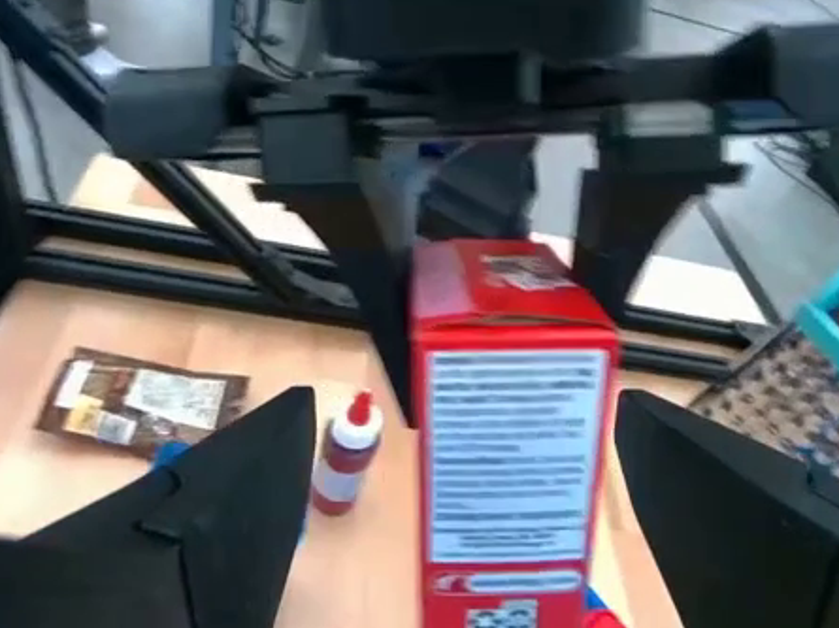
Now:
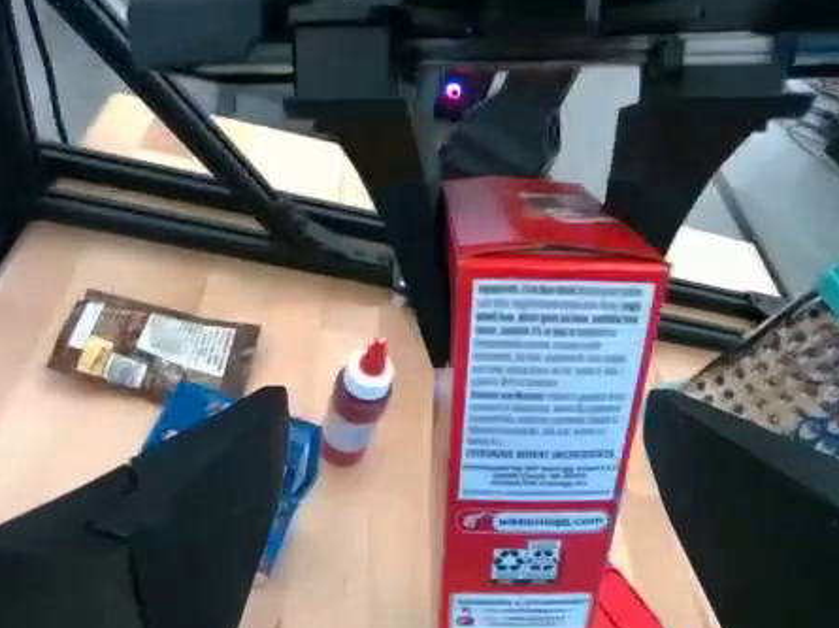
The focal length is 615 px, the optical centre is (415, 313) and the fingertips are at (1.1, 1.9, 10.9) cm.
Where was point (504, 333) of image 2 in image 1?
[464, 402]
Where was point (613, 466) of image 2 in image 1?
[581, 525]
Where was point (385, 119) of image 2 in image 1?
[343, 200]
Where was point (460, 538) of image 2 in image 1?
[436, 600]
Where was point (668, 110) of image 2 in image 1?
[617, 178]
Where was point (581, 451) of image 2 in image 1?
[547, 512]
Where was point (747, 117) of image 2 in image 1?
[686, 185]
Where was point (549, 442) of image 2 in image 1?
[515, 504]
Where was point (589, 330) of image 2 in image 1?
[545, 396]
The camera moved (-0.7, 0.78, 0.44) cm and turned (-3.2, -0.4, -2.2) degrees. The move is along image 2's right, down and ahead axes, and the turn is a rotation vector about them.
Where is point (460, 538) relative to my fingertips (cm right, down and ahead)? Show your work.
In image 1: (436, 600)
Lens distortion: small
Corrected for the turn = (436, 600) rotated by (3.2, 0.4, 2.2) degrees = (430, 560)
Disparity in x = 430 − 460 = -30 px
Pixels from centre = 430 − 415 = 15 px
Depth = (focal length × move right − pixels from centre × move ahead) / disparity = (615 × (-0.7) − 15 × 0.44) / (-30) = (-430.5 − 6.6) / (-30) = -437.1 / (-30) = 14.6 cm
Right of the camera = (x − centre x) × depth / focal length = (460 − 415) × 14.6 / 615 = 1.1 cm
Down from the camera = (y − centre y) × depth / focal length = (538 − 313) × 14.6 / 615 = 5.3 cm
Offset = (right, down, depth) − fingertips = (1.1, 5.3, 14.6) − (1.1, 1.9, 10.9) = (0.0, 3.4, 3.7) cm
Between the fingers? no
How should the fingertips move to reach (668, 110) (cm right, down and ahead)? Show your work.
In image 1: (617, 178)
Lens distortion: small
Corrected for the turn = (617, 178) rotated by (3.2, 0.4, 2.2) degrees = (630, 149)
Disparity in y = 149 − 110 = 39 px
Pixels from centre = 149 − 313 = -164 px
Depth = (focal length × move down − pixels from centre × move ahead) / disparity = (615 × 0.78 − (-164) × 0.44) / 39 = (479.7 − (-72.16)) / 39 = 551.86 / 39 = 14.2 cm
Right of the camera = (x − centre x) × depth / focal length = (668 − 415) × 14.2 / 615 = 5.8 cm
Down from the camera = (y − centre y) × depth / focal length = (110 − 313) × 14.2 / 615 = -4.7 cm
Offset = (right, down, depth) − fingertips = (5.8, -4.7, 14.2) − (1.1, 1.9, 10.9) = (4.7, -6.6, 3.3) cm
Between the fingers? no
